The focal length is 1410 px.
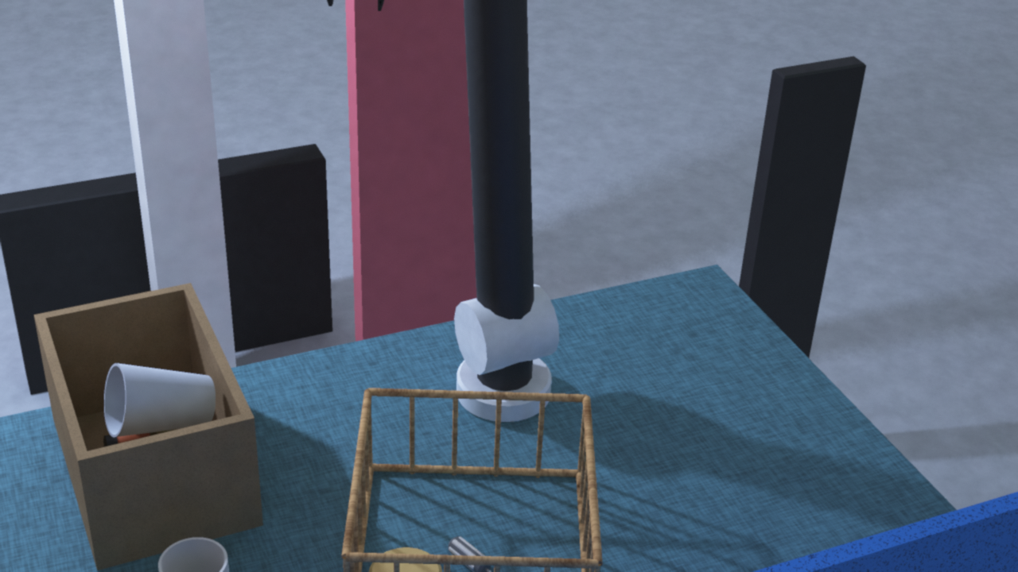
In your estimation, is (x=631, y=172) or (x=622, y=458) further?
(x=631, y=172)

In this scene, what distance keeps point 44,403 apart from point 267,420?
1.516 m

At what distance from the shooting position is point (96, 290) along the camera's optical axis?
3.156m

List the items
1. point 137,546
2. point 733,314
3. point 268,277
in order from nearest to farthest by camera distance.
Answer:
point 137,546 → point 733,314 → point 268,277

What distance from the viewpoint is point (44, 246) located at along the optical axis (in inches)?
119.99

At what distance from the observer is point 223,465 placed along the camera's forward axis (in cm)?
164.9

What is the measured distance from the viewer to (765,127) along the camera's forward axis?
2661 mm

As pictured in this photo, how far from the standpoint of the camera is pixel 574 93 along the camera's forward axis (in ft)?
15.209

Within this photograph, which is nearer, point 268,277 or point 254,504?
point 254,504

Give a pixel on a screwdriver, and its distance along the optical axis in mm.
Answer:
(466, 549), 1673 mm

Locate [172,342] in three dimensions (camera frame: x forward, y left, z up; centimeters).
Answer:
(187.7, 44.7, -7.5)

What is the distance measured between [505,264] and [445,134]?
1049 millimetres

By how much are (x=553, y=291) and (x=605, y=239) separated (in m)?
0.302

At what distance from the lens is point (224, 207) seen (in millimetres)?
3173

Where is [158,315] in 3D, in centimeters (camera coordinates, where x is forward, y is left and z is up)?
(184.6, 45.8, -3.9)

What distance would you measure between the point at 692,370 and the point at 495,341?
33.9 centimetres

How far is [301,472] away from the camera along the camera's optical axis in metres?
1.808

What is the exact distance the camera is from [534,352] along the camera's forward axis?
187.5 centimetres
